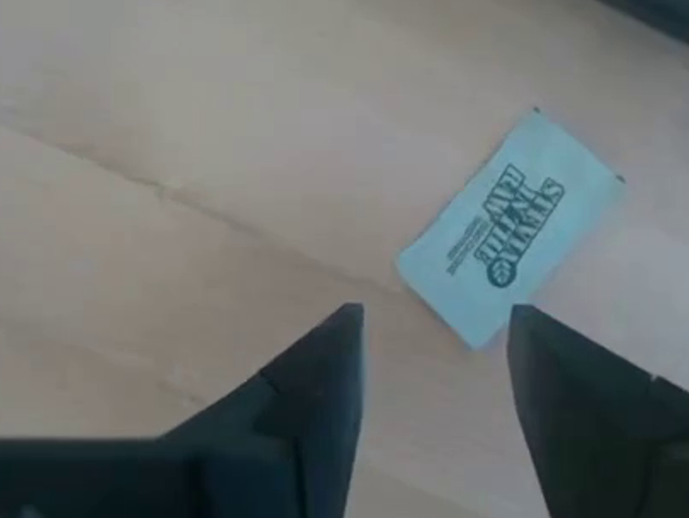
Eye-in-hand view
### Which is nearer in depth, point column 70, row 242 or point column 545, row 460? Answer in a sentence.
In the comparison between point column 70, row 242 and point column 545, row 460, the closer to the camera is point column 545, row 460.

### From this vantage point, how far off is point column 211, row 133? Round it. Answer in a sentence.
The range from the camera to point column 211, row 133 is 6 inches.

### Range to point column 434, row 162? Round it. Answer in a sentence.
The z-distance from the camera to point column 434, row 162 is 6 inches.

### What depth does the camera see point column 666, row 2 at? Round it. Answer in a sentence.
By my estimate, point column 666, row 2 is 5 inches from the camera.

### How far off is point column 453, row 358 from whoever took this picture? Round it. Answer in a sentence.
From the viewpoint of this photo, point column 453, row 358 is 6 inches away.

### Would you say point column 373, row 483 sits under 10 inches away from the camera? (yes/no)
yes

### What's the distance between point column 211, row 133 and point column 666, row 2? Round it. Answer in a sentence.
Going straight from point column 211, row 133 to point column 666, row 2 covers 5 inches.

